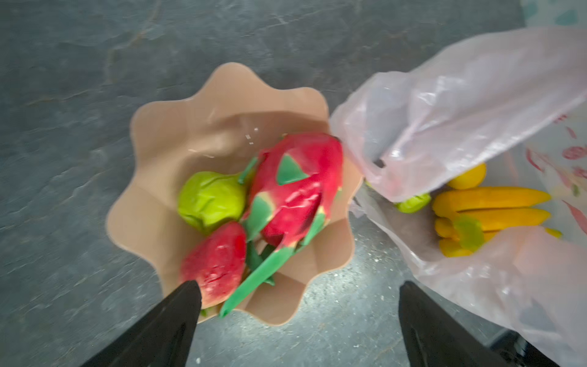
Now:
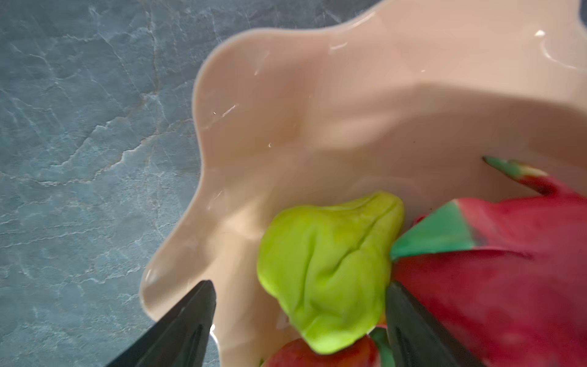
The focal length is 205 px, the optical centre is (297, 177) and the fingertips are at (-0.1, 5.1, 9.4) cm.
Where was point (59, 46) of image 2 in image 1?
[30, 134]
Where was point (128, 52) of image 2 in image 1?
[81, 130]
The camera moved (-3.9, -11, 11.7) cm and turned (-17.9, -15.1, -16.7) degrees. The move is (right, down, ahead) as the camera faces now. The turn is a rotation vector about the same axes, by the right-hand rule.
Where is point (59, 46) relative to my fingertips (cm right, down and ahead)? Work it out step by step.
Match in image 1: (30, 134)
Lens distortion: small
With the camera's turn undone = (30, 134) rotated by (17.9, 15.1, 16.7) degrees = (140, 18)
Shift in x = 140 - 59 = 81 px
Pixels from centre = 140 - 297 = -157 px
Depth = (focal length * move right - pixels from centre * move ahead) / shift = (205 * (-3.9) - (-157) * 11.7) / 81 = (-799.5 - (-1836.9)) / 81 = 1037.4 / 81 = 12.8 cm
Right of the camera ≈ -14.9 cm
Down from the camera ≈ -7.7 cm
Offset = (right, down, depth) - fingertips = (-14.9, -7.7, 12.8) - (-0.1, 5.1, 9.4) = (-14.8, -12.8, 3.4) cm
Would the fingertips close on that exact spot? no
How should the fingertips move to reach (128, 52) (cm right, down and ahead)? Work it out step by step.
Match in image 1: (81, 130)
Lens distortion: small
With the camera's turn undone = (81, 130) rotated by (17.9, 15.1, 16.7) degrees = (177, 21)
Shift in x = 177 - 128 = 49 px
Pixels from centre = 177 - 297 = -120 px
Depth = (focal length * move right - pixels from centre * move ahead) / shift = (205 * (-3.9) - (-120) * 11.7) / 49 = (-799.5 - (-1404)) / 49 = 604.5 / 49 = 12.3 cm
Right of the camera ≈ -10.2 cm
Down from the camera ≈ -7.1 cm
Offset = (right, down, depth) - fingertips = (-10.2, -7.1, 12.3) - (-0.1, 5.1, 9.4) = (-10.1, -12.2, 2.9) cm
Would the fingertips close on that exact spot? no
